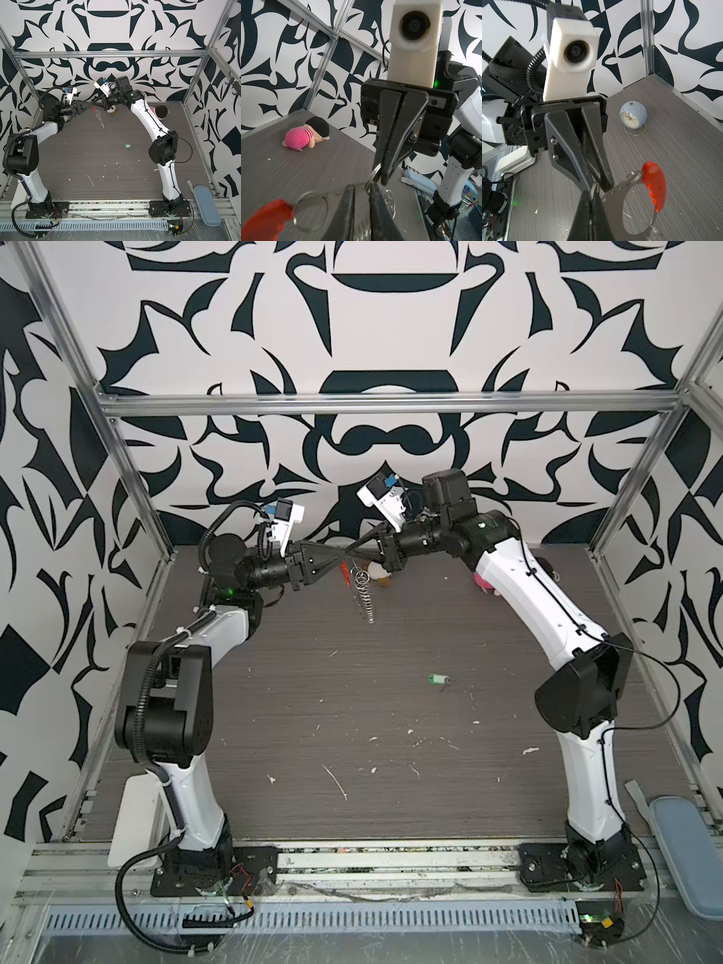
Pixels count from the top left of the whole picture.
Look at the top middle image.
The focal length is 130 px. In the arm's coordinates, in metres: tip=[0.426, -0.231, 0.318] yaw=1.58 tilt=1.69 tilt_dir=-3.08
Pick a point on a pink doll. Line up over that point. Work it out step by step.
Pink doll: pixel (300, 137)
Where the gripper would land: (360, 193)
Offset right in the picture: about -0.122 m
Offset up in the picture: about 0.363 m
Picture right, in the arm's axes = (cos(yaw), sin(yaw)) = (cos(1.58), sin(1.58)) = (-0.009, 1.000)
Picture up, in the arm's axes = (-sin(yaw), cos(yaw)) = (-1.000, -0.009)
Move = offset right * picture right + offset up * picture up = -0.122 * (-0.009, 1.000) + 0.363 * (-1.000, -0.009) = (-0.362, -0.125) m
Target = tip + move = (0.426, -0.231) + (-0.362, -0.125) = (0.064, -0.356) m
Distance to move = sqrt((-0.362)^2 + (-0.125)^2) = 0.383 m
Lined up to begin with (within 0.02 m)? 0.383 >= 0.02, so no
